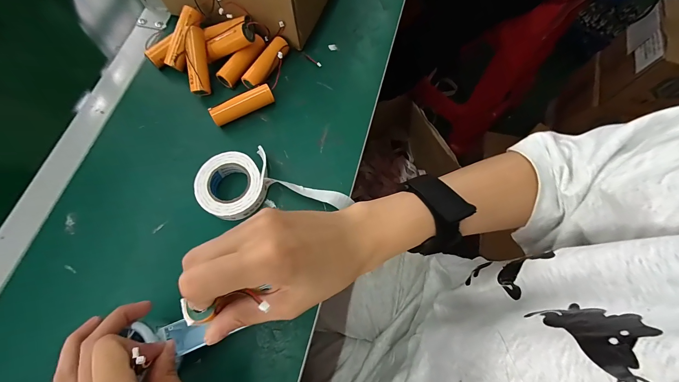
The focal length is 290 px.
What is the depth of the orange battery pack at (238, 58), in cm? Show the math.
Opposite edges: (260, 36), (222, 83)
True size ≈ 7.4 cm
Apparent size = √((260 − 222)² + (83 − 36)²) = 60 px
Depth = focal length × true size ÷ apparent size = 290 × 7.4 ÷ 60 = 35.8 cm
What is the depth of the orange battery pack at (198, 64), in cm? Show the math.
Opposite edges: (193, 25), (200, 95)
True size ≈ 8.1 cm
Apparent size = √((200 − 193)² + (95 − 25)²) = 70 px
Depth = focal length × true size ÷ apparent size = 290 × 8.1 ÷ 70 = 33.6 cm
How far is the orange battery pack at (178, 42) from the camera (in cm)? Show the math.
Opposite edges: (194, 8), (171, 66)
True size ≈ 7.4 cm
Apparent size = √((194 − 171)² + (66 − 8)²) = 62 px
Depth = focal length × true size ÷ apparent size = 290 × 7.4 ÷ 62 = 34.6 cm
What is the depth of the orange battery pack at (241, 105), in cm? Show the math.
Opposite edges: (212, 119), (271, 91)
True size ≈ 7.4 cm
Apparent size = √((271 − 212)² + (119 − 91)²) = 65 px
Depth = focal length × true size ÷ apparent size = 290 × 7.4 ÷ 65 = 33.0 cm
